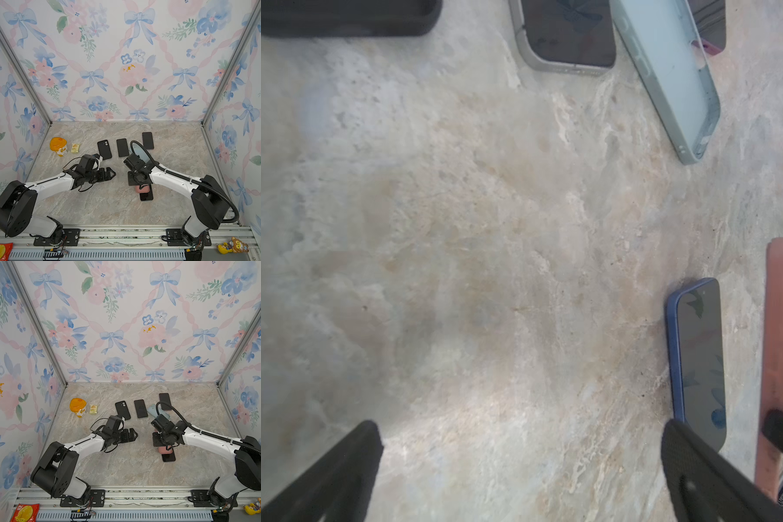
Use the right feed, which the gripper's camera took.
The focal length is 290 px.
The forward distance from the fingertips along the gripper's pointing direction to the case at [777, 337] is 55 mm.
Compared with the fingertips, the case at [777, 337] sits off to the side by 133 mm to the right.
